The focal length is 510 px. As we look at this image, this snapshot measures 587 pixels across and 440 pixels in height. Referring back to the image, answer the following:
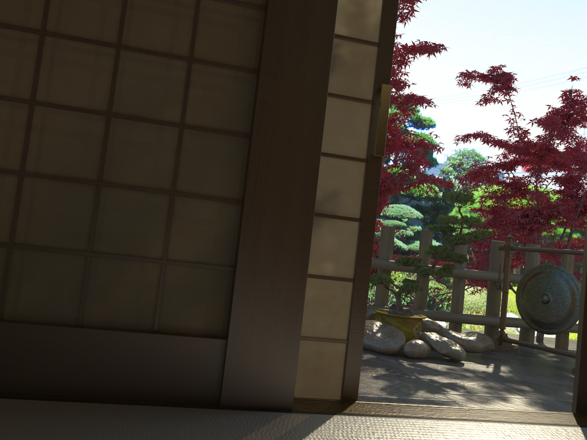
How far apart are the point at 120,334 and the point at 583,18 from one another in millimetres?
9694

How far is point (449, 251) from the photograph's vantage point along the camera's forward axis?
8.67 meters

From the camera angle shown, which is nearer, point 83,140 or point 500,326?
point 83,140

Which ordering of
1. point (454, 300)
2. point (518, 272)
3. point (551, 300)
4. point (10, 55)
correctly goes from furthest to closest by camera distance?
point (518, 272) > point (454, 300) > point (551, 300) > point (10, 55)

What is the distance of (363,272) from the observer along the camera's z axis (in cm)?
209

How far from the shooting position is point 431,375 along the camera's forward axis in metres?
3.18

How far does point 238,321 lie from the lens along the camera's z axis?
1.79 metres

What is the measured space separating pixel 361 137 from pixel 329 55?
0.38 metres

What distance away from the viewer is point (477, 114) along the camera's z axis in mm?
8819

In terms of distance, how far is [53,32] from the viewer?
5.84 feet

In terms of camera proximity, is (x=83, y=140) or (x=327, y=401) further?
(x=327, y=401)

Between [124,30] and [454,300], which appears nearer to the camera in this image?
[124,30]

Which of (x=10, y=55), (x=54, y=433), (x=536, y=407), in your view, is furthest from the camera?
(x=536, y=407)

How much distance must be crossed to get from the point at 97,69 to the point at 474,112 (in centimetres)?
810

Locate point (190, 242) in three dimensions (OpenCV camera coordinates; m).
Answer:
(-0.38, 0.08, 1.86)

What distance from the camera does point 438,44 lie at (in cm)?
431

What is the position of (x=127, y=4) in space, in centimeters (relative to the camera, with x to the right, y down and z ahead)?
(-60, -78, 184)

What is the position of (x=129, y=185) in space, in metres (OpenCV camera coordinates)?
(-0.59, -0.12, 1.82)

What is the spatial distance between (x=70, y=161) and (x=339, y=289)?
112 cm

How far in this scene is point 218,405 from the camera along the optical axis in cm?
179

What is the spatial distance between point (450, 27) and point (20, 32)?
8515 millimetres

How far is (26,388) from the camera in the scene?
168 centimetres

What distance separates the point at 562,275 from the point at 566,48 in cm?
616
